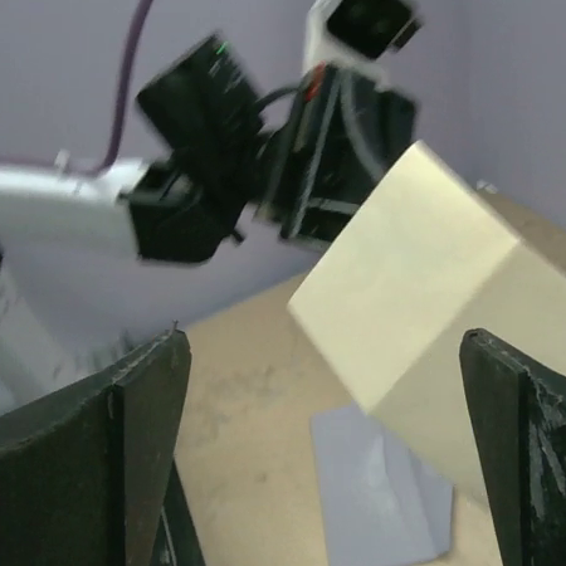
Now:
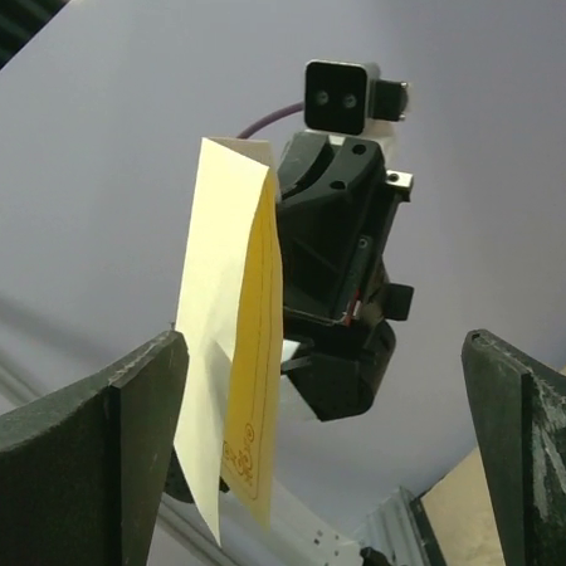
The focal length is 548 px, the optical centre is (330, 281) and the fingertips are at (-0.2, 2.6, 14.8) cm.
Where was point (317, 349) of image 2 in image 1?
[202, 203]
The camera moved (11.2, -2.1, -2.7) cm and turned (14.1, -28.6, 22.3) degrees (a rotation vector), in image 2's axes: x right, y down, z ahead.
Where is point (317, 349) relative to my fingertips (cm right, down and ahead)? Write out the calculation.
Same point in image 1: (202, 203)
Lens distortion: small
Without the rotation = (202, 203) rotated by (-14.1, 28.6, -22.3) degrees = (482, 338)
Parallax in x = 482 - 317 = 165 px
Pixels from centre = 482 - 330 = 152 px
Depth = (focal length × move right - pixels from centre × move ahead) / parallax = (548 × 11.2 - 152 × (-2.7)) / 165 = (6137.6 - (-410.4)) / 165 = 6548 / 165 = 39.7 cm
Right of the camera = (x - centre x) × depth / focal length = (317 - 330) × 39.7 / 548 = -0.9 cm
Down from the camera = (y - centre y) × depth / focal length = (349 - 281) × 39.7 / 548 = 4.9 cm
Offset = (right, down, depth) - fingertips = (-0.9, 4.9, 39.7) - (-0.2, 2.6, 14.8) = (-0.7, 2.3, 24.9) cm
If I closed now, would that point be between the fingertips? no
